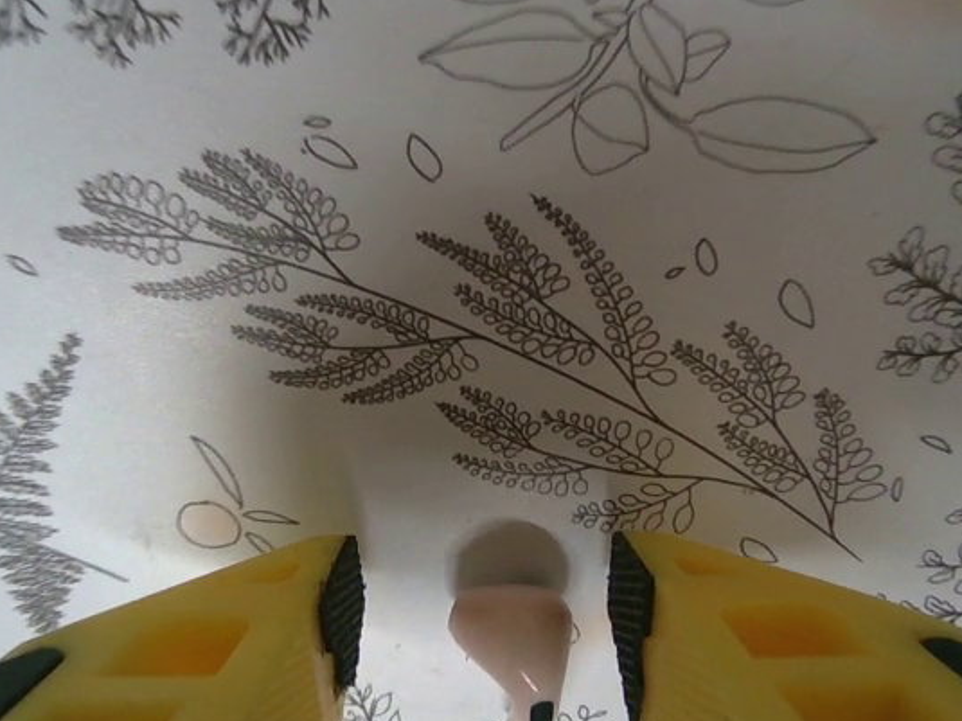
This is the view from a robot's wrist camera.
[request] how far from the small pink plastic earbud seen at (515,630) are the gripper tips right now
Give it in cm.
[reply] about 0.9 centimetres
